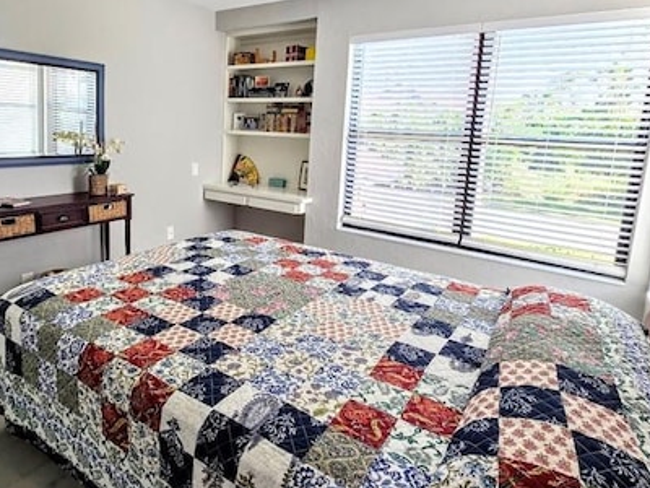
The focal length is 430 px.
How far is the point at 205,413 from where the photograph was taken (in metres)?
1.15

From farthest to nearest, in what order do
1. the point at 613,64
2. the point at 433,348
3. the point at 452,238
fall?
the point at 452,238 → the point at 613,64 → the point at 433,348

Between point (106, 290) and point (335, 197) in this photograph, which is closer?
point (106, 290)

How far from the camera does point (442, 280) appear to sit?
7.59 ft

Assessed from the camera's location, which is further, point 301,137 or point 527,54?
point 301,137

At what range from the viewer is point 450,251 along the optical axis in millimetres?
3413

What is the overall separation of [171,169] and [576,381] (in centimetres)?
347

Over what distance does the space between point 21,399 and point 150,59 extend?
2848 mm

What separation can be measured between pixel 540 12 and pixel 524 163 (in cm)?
96

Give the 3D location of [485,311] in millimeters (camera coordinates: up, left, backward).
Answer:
(-258, -628, -1957)

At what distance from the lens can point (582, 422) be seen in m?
1.09

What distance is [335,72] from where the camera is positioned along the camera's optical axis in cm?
356

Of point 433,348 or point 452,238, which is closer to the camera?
point 433,348

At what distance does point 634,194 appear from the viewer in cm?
291

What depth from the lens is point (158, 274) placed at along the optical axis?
1984 mm

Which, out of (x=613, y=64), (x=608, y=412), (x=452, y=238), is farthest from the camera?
(x=452, y=238)

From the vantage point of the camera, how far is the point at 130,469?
1295mm

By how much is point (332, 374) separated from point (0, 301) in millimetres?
1355

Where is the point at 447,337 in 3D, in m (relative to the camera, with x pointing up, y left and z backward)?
(-0.32, -0.41, -1.69)

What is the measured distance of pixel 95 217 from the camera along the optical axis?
2.94 m

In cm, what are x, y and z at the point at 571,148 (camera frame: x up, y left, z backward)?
(63, -151, -298)

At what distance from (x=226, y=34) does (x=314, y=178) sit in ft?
5.87

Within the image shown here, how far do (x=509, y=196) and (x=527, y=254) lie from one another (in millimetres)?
412
